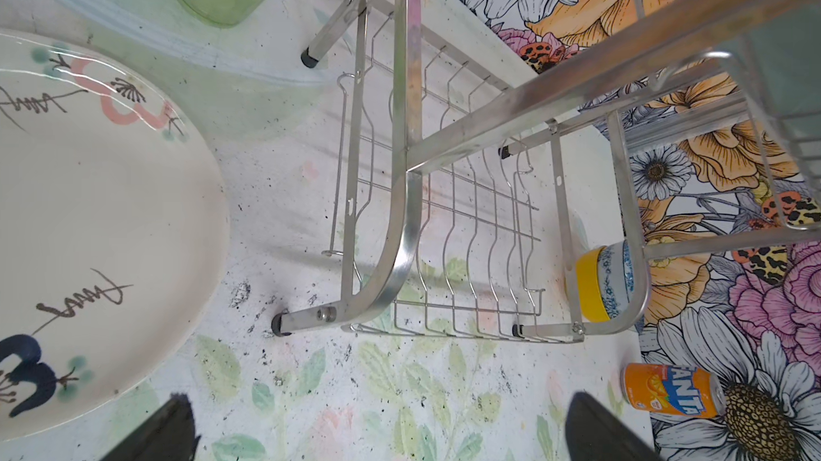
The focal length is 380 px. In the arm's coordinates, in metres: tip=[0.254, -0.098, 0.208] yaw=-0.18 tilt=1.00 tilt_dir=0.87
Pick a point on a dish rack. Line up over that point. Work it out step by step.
Dish rack: at (405, 169)
Spot straight below the gripper: (185, 381)
Gap right in the picture ≈ 0.052 m
Gap up in the picture ≈ 0.096 m
Picture right, in the arm's axes = (cos(yaw), sin(yaw)) = (cos(-0.18), sin(-0.18)) = (0.984, -0.179)
Picture up, in the arm's axes = (-sin(yaw), cos(yaw)) = (0.179, 0.984)
Move = gap right × picture right + gap up × picture up = 0.052 × (0.984, -0.179) + 0.096 × (0.179, 0.984) = (0.068, 0.085) m
Goal = tip + move = (0.254, -0.098) + (0.068, 0.085) = (0.322, -0.013) m
Length of the move = √(0.068² + 0.085²) = 0.109 m
Lined up before the move (within 0.02 m)? 0.109 ≥ 0.02, so no
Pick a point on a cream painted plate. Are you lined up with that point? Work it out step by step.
Cream painted plate: at (42, 207)
Spot straight below the gripper: (185, 381)
Gap right in the picture ≈ -0.089 m
Gap up in the picture ≈ 0.087 m
Picture right, in the arm's axes = (cos(yaw), sin(yaw)) = (cos(-0.18), sin(-0.18)) = (0.984, -0.179)
Picture up, in the arm's axes = (-sin(yaw), cos(yaw)) = (0.179, 0.984)
Move = gap right × picture right + gap up × picture up = -0.089 × (0.984, -0.179) + 0.087 × (0.179, 0.984) = (-0.072, 0.102) m
Goal = tip + move = (0.254, -0.098) + (-0.072, 0.102) = (0.182, 0.004) m
Length of the move = √((-0.072)² + 0.102²) = 0.125 m
Lined up (within 0.02 m)? 0.125 ≥ 0.02, so no
